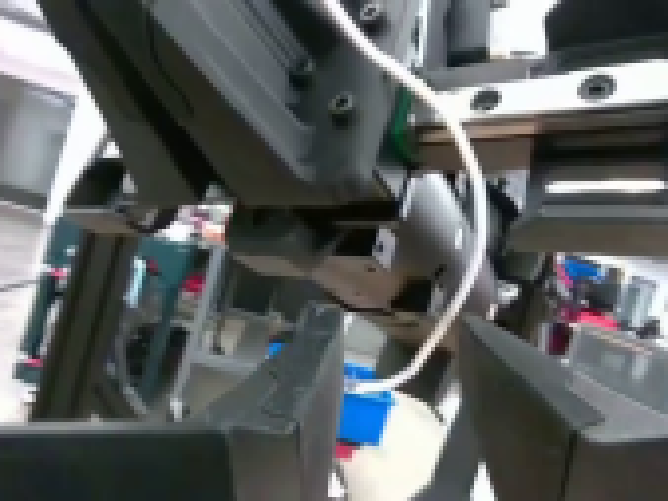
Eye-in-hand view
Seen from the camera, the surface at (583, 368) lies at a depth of 198 centimeters.
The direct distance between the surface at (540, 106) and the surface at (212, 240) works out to 222 centimeters.
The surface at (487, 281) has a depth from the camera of 19 centimeters.
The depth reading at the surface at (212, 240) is 221 centimeters.
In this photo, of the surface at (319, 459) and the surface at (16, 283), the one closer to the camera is the surface at (319, 459).
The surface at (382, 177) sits 9 centimeters from the camera.
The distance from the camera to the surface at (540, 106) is 8 centimeters.
